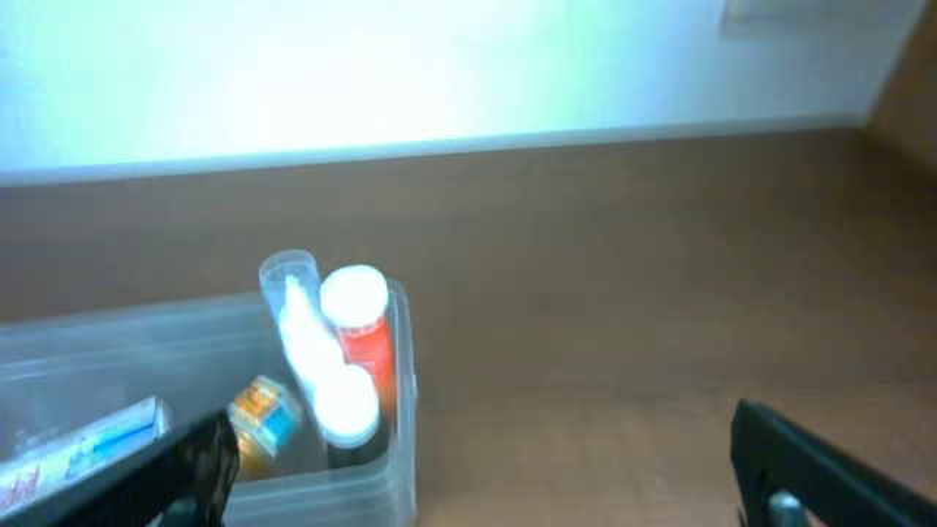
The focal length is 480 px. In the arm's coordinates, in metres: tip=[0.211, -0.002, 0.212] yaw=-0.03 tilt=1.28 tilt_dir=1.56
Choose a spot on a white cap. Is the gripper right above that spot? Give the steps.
White cap: at (353, 293)
Where the gripper would land: below the picture
Offset right in the picture: about -0.064 m
Offset up in the picture: about 0.126 m
Picture right, in the arm's axes = (cos(yaw), sin(yaw)) = (cos(-0.03), sin(-0.03)) = (1.000, -0.030)
Picture up, in the arm's axes = (-sin(yaw), cos(yaw)) = (0.030, 1.000)
Move = offset right * picture right + offset up * picture up = -0.064 * (1.000, -0.030) + 0.126 * (0.030, 1.000) = (-0.060, 0.128) m
Target = tip + move = (0.211, -0.002) + (-0.060, 0.128) = (0.151, 0.126) m
Distance to move = sqrt((-0.060)^2 + 0.128^2) = 0.141 m
Lined up (within 0.02 m)? 0.141 >= 0.02, so no
